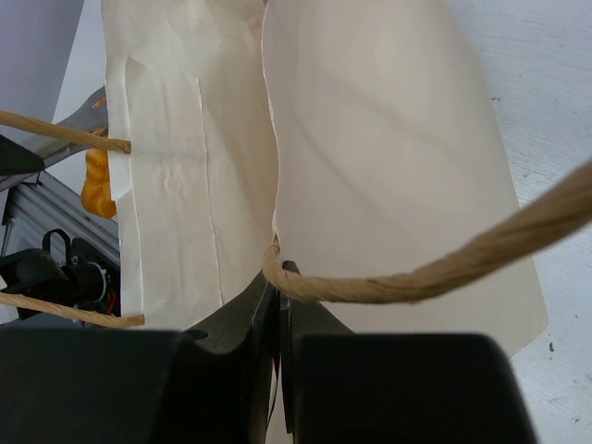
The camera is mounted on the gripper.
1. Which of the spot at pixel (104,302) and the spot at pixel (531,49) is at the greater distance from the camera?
spot at pixel (104,302)
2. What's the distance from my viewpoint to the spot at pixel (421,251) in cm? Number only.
33.3
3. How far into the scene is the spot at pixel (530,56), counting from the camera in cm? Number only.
33.0
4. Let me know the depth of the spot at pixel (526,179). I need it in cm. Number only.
33.2
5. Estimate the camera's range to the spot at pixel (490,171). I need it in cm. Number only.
33.7
